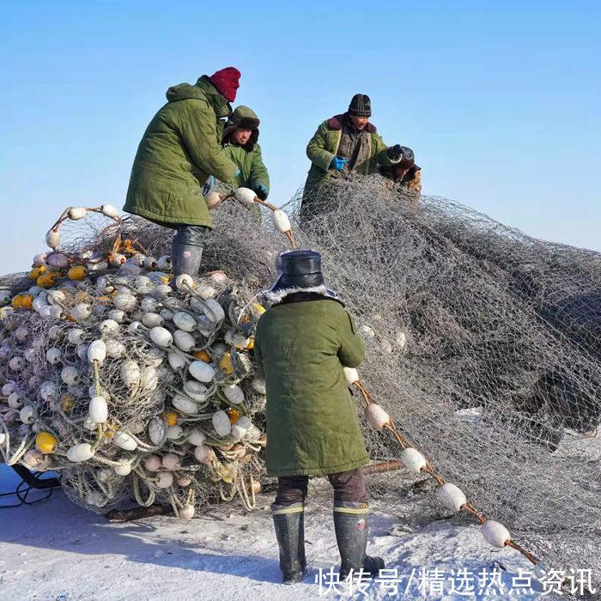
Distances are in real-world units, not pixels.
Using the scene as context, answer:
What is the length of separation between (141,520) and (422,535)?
6.01 feet

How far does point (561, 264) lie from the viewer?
537 cm

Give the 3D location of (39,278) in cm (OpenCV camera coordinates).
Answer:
(-180, -15, 496)

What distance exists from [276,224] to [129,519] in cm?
213

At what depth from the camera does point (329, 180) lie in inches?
237

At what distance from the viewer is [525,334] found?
4852mm

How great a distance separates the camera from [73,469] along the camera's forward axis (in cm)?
417

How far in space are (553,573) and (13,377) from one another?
10.6 feet

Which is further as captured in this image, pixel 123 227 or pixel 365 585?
pixel 123 227

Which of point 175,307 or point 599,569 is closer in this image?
point 599,569

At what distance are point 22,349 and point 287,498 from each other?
6.46 feet

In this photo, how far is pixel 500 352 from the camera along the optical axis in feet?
16.1

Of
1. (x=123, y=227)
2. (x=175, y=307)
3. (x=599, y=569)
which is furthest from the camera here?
(x=123, y=227)

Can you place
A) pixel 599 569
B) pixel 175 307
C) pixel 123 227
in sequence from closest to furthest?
pixel 599 569 → pixel 175 307 → pixel 123 227

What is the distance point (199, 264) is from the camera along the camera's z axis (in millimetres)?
4539

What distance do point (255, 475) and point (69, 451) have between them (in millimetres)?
1227

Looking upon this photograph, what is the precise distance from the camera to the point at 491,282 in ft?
16.8

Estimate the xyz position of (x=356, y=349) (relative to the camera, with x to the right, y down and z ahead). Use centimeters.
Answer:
(29, 25, 365)

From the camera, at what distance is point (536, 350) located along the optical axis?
4797mm

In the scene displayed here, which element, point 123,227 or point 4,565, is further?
point 123,227

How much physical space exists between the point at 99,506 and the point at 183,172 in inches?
84.3

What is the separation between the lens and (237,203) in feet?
18.2

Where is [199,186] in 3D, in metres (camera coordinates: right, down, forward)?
(-0.67, -0.75, 4.74)
